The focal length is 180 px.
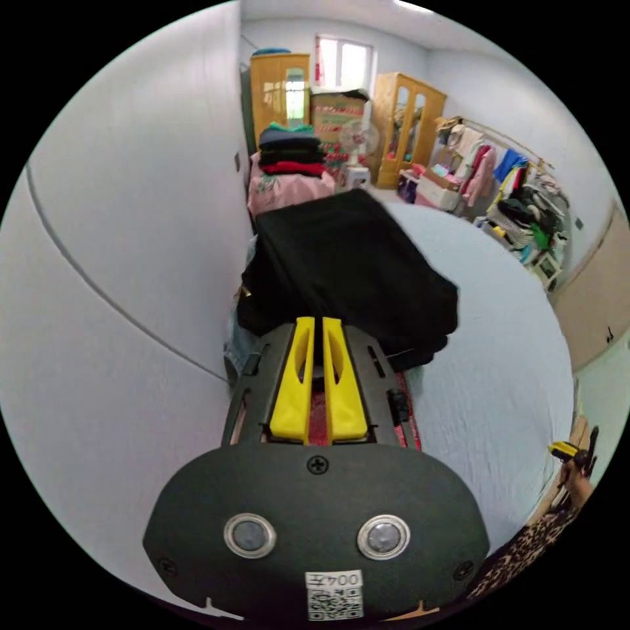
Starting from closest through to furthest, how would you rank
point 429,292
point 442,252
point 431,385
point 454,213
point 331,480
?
point 331,480
point 429,292
point 431,385
point 442,252
point 454,213

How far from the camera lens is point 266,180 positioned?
78.3 centimetres

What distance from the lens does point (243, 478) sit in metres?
0.040

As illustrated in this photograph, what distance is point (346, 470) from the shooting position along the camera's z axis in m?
0.044

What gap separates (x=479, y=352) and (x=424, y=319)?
274 millimetres

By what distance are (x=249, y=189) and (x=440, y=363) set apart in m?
1.092

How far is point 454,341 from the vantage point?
35.3 centimetres

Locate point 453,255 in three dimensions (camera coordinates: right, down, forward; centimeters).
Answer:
(45.7, -21.9, 50.6)

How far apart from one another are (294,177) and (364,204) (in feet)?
2.744

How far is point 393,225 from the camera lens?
264 mm

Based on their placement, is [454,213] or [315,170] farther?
[454,213]

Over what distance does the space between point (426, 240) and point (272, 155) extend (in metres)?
0.887

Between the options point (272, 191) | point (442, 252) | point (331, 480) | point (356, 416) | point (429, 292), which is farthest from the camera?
point (272, 191)

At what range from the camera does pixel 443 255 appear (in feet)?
1.639

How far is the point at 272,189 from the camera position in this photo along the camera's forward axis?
816mm

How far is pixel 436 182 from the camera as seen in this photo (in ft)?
5.129

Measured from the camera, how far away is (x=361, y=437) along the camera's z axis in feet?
0.198

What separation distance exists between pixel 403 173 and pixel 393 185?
0.984 ft

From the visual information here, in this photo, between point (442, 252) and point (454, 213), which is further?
point (454, 213)

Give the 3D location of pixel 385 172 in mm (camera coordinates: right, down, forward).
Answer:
(975, -2142, 2085)

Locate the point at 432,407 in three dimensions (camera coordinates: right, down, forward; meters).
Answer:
(0.212, 0.162, 0.286)

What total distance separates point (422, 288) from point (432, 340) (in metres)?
0.075

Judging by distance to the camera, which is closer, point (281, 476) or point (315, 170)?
point (281, 476)
